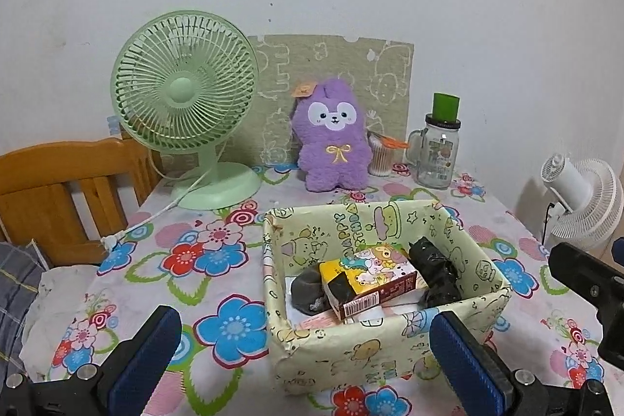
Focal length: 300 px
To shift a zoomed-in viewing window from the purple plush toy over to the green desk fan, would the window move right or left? left
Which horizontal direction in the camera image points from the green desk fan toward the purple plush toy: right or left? right
